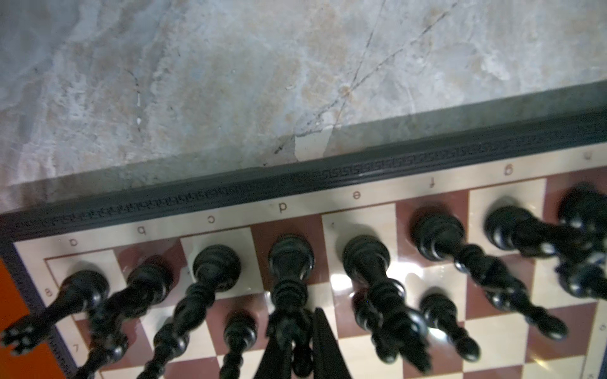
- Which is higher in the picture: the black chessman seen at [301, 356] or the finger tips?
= the finger tips
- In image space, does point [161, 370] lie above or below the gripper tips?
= below
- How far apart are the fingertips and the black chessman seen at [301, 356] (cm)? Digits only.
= 2.7
